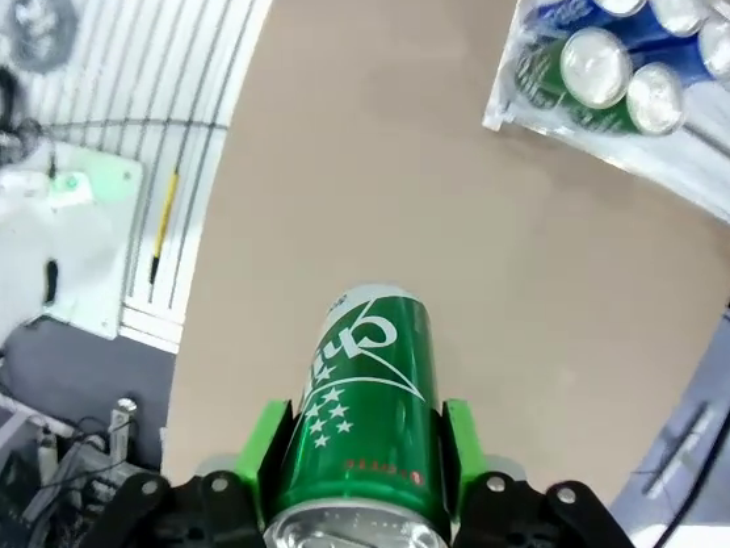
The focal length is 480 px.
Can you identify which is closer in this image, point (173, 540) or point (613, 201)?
point (173, 540)

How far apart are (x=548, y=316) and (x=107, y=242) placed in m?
0.541

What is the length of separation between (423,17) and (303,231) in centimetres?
22.8

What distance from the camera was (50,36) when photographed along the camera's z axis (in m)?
0.475

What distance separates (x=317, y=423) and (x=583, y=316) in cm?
42.0

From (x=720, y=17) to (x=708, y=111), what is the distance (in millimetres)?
176

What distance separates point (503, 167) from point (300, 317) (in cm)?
24.3

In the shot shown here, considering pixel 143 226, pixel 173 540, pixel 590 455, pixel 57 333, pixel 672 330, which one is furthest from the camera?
pixel 57 333

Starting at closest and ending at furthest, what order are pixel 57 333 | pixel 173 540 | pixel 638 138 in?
pixel 173 540 < pixel 638 138 < pixel 57 333

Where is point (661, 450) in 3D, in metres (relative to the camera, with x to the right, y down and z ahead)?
(1.261, 0.730, 1.624)

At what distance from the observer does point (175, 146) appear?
537mm

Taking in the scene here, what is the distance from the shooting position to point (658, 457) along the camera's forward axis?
1636 millimetres

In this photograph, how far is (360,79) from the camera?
1.303ft

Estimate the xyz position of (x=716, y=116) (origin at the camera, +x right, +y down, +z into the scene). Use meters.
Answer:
(0.384, -0.176, 0.393)

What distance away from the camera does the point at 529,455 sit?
1.677 ft

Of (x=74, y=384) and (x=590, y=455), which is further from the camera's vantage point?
(x=74, y=384)

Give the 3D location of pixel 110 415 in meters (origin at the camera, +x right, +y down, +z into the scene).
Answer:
(-0.929, 0.512, 1.497)

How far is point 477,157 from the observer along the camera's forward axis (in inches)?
16.41

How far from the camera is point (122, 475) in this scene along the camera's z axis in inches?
56.28

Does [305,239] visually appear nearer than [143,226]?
Yes

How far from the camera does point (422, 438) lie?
118 millimetres

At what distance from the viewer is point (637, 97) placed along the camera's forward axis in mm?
267

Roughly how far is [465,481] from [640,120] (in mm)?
281
